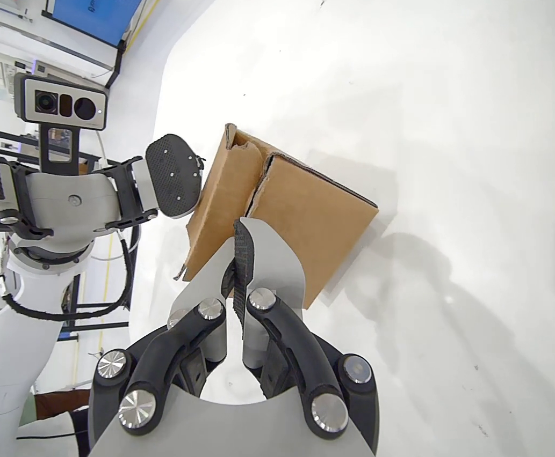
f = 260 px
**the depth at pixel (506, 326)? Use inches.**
4.9 in.

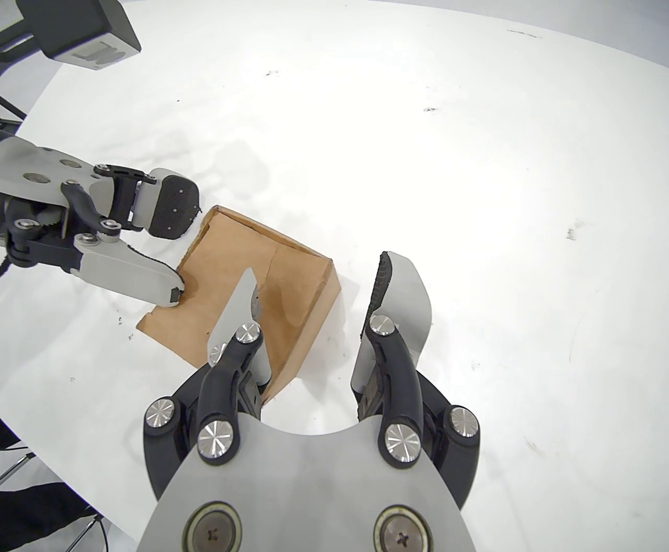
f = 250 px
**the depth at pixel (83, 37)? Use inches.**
4.0 in.

